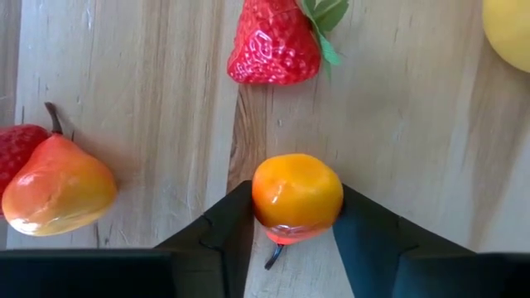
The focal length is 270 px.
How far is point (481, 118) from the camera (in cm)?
10.5
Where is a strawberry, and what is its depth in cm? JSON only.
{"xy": [275, 45], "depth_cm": 7.4}
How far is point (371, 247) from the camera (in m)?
0.070
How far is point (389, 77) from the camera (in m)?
0.103
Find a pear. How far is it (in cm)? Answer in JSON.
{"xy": [54, 188], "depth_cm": 8.0}
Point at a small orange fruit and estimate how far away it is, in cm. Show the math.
Position in the image: (296, 197)
Opposite edges: (255, 216), (343, 197)
Apparent span = sqrt((343 - 255)^2 + (216 - 197)^2) = 90 px
True span: about 2.9 cm
Depth = focal length * true span / apparent span = 270 * 2.9 / 90 = 8.7 cm
